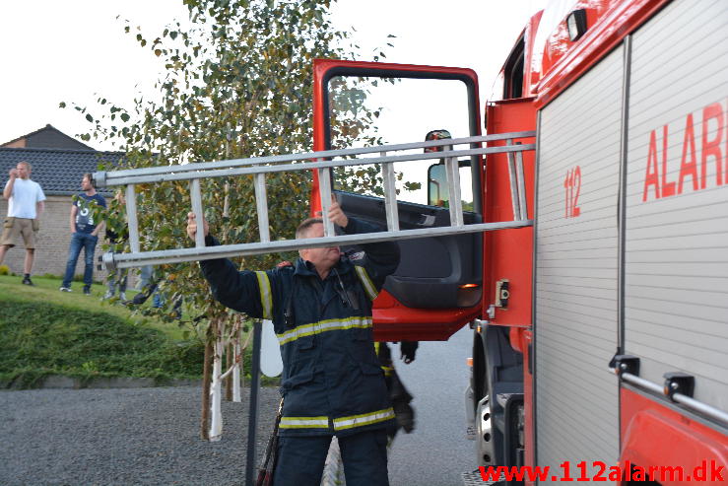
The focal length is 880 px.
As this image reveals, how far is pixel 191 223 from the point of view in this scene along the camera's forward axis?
3.78m

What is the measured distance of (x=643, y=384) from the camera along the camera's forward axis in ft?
7.62

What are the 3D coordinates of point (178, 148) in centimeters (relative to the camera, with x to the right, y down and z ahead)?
(-150, -77, 710)

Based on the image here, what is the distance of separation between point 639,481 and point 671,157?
35.7 inches

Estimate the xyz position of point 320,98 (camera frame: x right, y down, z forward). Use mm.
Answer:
(-279, -931, 5637)

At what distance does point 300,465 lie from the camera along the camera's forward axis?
4.06 meters

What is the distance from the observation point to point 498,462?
4.82 m

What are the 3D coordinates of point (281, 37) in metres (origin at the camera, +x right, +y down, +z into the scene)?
(-0.67, -1.65, 7.07)

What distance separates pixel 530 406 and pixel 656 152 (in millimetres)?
1679

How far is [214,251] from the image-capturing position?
363cm

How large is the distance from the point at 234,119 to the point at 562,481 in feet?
14.7

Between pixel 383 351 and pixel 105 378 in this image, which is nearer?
pixel 383 351

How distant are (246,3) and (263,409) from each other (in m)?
4.25

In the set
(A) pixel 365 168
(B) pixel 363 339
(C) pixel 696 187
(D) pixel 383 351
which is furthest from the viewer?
(D) pixel 383 351

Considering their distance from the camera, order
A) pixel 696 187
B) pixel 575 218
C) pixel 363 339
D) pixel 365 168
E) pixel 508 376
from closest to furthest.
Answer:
pixel 696 187 → pixel 575 218 → pixel 363 339 → pixel 508 376 → pixel 365 168

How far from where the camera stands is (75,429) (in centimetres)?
793

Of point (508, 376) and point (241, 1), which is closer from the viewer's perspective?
point (508, 376)

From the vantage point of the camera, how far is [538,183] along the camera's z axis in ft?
12.1

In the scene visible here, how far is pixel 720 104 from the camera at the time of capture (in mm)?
1935

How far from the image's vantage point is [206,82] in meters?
6.96

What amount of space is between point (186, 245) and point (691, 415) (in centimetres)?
541

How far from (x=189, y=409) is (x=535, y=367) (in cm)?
583
